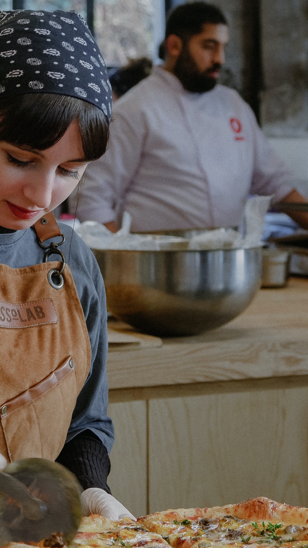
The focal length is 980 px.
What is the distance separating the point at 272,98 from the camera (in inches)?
269

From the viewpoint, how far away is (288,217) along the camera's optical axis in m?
3.67

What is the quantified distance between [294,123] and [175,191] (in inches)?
119

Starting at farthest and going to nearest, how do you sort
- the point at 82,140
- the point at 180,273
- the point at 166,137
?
the point at 166,137 → the point at 180,273 → the point at 82,140

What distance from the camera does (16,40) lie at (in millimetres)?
1260

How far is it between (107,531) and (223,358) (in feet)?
3.49

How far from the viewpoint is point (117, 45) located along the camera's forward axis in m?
7.02

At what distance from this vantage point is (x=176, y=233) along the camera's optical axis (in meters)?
2.84

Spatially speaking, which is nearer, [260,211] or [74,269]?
[74,269]

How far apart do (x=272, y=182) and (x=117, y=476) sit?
240 cm

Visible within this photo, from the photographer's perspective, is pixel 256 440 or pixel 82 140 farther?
pixel 256 440

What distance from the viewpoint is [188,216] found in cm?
415

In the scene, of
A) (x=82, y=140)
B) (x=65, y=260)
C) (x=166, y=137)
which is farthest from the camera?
(x=166, y=137)

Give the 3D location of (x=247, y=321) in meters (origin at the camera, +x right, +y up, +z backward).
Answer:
(0.24, -0.12, -2.56)

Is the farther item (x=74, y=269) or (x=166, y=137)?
(x=166, y=137)

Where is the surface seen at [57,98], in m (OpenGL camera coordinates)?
(-0.12, 0.22, -1.22)

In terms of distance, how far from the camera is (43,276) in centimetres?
143

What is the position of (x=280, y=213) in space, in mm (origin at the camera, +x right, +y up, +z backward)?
(485, 233, -3794)

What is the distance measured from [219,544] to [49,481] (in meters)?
0.25

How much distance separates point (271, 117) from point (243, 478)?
4.84 m

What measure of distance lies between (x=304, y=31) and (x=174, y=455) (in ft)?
17.0

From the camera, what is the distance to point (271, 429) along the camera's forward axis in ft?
7.70

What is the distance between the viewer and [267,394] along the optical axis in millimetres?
2338
